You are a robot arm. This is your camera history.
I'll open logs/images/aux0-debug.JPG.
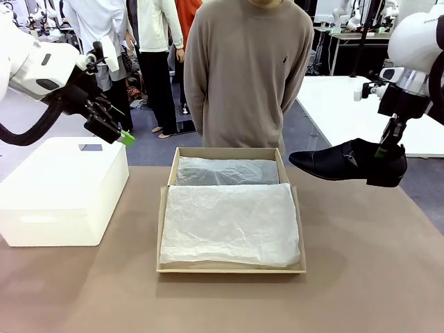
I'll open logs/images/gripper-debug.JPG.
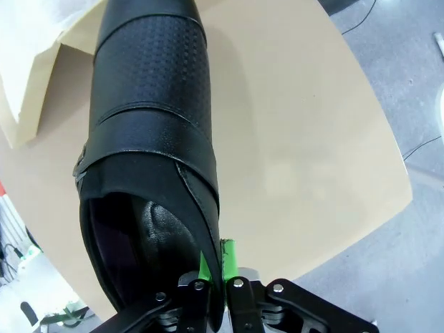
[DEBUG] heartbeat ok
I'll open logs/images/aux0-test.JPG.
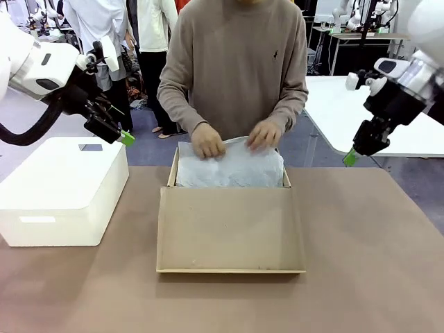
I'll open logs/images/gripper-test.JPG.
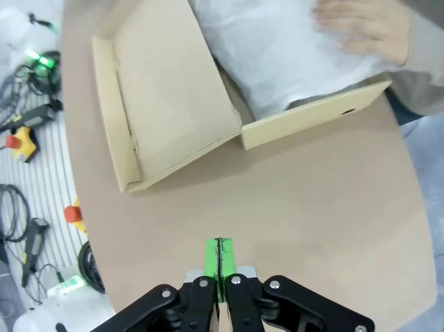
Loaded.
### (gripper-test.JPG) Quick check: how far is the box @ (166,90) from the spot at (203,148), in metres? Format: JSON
{"result_m": 0.129}

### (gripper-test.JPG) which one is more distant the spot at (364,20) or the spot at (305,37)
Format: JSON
{"result": "spot at (305,37)"}

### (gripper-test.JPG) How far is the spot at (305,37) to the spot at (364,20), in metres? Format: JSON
{"result_m": 0.080}

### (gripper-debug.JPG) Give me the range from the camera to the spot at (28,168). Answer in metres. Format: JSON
{"result_m": 0.352}

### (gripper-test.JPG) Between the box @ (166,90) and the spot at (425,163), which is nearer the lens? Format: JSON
{"result": "box @ (166,90)"}

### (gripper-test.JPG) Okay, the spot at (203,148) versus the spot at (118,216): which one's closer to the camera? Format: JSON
{"result": "spot at (203,148)"}

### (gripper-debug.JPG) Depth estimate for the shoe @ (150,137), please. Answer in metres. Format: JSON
{"result_m": 0.100}

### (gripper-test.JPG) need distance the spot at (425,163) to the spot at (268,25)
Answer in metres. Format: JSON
{"result_m": 1.452}

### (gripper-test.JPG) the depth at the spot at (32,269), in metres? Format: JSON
{"result_m": 0.567}

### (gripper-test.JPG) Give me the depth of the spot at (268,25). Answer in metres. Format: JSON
{"result_m": 0.288}

